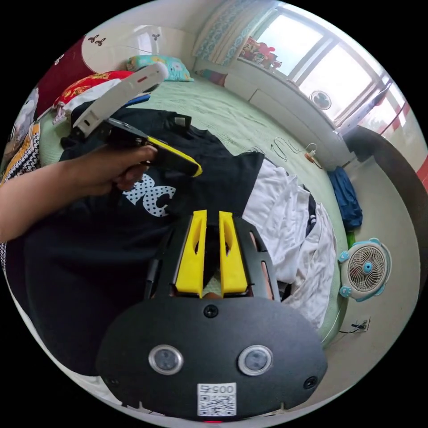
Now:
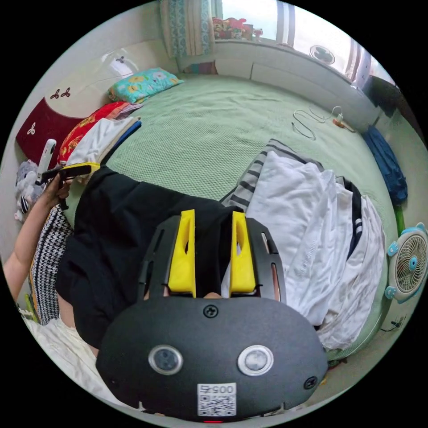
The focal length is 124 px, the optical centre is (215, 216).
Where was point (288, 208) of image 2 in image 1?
[262, 188]
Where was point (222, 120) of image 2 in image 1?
[219, 123]
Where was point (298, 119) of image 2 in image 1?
[276, 144]
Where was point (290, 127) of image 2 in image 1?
[269, 147]
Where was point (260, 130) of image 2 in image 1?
[246, 140]
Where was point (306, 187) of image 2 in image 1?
[276, 179]
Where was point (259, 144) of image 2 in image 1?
[244, 148]
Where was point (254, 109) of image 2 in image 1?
[245, 125]
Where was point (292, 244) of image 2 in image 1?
[263, 210]
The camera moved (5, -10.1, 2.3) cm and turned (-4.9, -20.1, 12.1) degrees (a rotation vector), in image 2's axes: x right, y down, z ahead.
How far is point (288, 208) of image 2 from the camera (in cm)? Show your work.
Match in image 1: (262, 188)
Lens distortion: too large to triangulate
Depth: about 18.4 cm
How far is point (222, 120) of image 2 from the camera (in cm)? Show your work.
Match in image 1: (219, 123)
Lens distortion: too large to triangulate
Depth: about 36.0 cm
